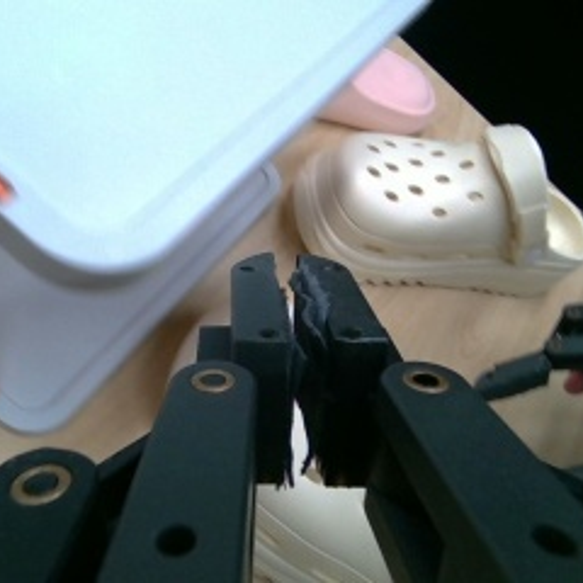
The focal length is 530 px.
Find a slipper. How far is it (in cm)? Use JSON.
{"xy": [428, 212], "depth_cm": 33.5}
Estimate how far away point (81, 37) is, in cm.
13.6
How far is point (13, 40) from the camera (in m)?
0.127
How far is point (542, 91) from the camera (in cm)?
66.9
